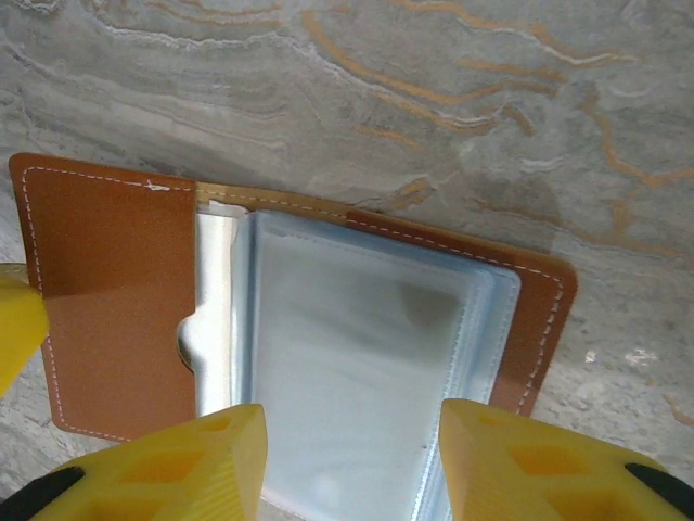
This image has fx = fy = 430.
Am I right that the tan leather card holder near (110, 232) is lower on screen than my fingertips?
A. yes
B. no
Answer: B
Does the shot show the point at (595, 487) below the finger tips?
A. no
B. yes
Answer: B
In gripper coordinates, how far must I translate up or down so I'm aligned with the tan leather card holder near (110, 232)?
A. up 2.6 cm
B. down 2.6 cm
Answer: A
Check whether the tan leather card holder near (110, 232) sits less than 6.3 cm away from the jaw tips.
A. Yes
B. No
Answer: B
